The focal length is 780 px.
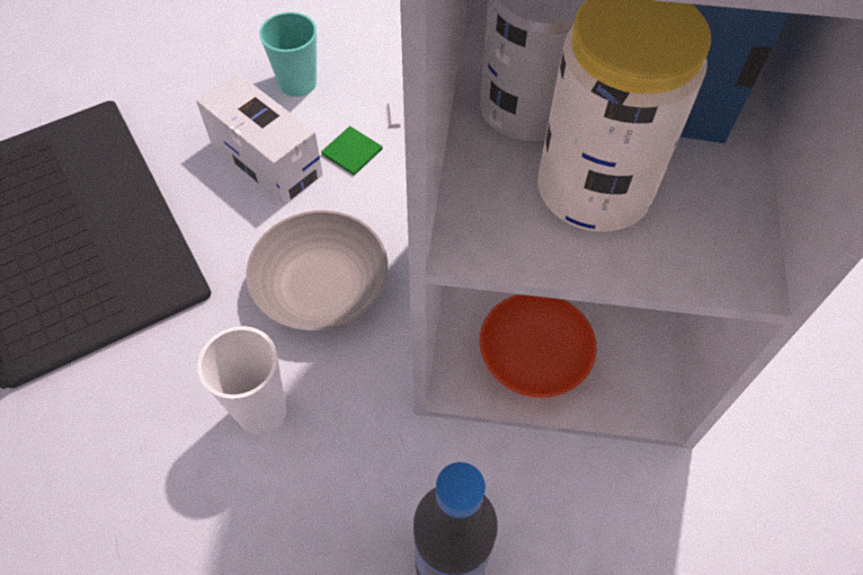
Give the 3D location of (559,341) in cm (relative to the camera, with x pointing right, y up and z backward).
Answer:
(12.6, -5.3, -76.6)

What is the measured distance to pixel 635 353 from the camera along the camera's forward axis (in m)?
0.764

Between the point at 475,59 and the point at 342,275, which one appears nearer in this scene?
the point at 475,59

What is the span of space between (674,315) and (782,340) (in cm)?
25.1

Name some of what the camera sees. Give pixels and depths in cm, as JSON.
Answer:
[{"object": "laptop", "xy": [84, 244], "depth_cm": 82.3}, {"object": "box", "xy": [261, 137], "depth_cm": 82.2}]

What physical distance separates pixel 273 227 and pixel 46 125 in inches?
12.90

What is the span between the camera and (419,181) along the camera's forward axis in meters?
0.437

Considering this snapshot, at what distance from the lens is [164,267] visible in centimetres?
81.1

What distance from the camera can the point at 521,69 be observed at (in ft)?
1.706

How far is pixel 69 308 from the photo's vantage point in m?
0.784

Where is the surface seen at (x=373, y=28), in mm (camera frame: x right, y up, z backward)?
(-75, 337, -1013)

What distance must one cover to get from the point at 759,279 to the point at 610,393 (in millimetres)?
249

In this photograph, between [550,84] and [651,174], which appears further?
[550,84]

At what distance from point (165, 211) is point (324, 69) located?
0.276 m

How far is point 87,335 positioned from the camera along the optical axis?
2.524 feet

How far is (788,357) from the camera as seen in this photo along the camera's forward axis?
0.776 meters

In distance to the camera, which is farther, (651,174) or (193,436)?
(193,436)

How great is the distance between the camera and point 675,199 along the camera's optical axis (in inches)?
21.89
